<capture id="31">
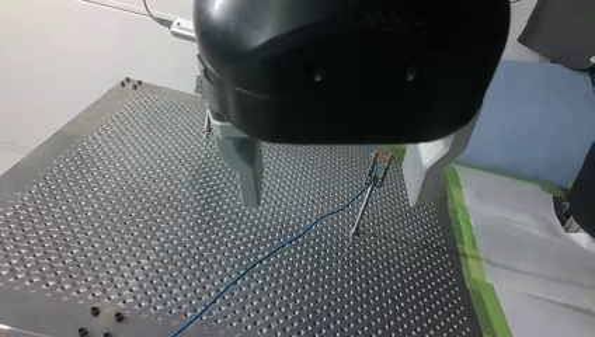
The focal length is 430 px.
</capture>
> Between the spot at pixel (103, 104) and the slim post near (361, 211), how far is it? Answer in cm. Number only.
61.7
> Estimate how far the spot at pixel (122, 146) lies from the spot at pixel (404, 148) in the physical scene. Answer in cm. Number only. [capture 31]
67.0
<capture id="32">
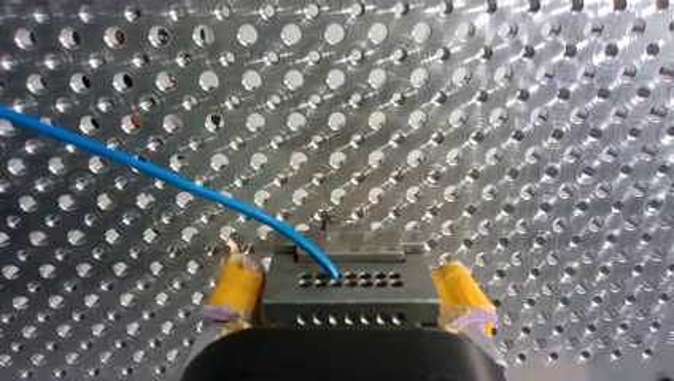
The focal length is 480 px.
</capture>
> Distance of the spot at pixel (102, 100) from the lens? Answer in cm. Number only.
23.0
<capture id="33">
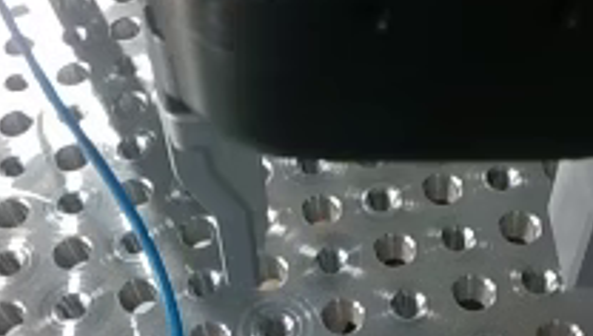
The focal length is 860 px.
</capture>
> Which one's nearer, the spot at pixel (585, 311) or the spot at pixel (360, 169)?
spot at pixel (585, 311)
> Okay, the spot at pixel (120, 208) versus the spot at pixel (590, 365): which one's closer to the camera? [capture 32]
spot at pixel (120, 208)
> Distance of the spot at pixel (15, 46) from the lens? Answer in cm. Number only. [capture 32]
21.9
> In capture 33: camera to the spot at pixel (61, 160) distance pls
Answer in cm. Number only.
21.7
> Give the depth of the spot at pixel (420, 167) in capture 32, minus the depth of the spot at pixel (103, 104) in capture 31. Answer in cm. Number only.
-69.6
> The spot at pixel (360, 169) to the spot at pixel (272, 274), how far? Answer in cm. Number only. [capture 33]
3.3
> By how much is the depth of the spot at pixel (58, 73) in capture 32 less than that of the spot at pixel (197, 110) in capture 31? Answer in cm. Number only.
79.5
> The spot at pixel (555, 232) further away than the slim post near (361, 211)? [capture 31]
yes
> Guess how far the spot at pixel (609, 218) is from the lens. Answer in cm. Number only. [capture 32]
26.0
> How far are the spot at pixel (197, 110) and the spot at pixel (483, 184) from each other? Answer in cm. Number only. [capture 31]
71.3
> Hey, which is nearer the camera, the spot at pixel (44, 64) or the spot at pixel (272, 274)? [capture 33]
spot at pixel (272, 274)
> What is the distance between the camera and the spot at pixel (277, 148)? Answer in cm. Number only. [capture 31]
95.6
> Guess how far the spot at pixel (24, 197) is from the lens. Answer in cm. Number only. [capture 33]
21.0
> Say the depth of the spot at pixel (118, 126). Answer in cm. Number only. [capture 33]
22.1
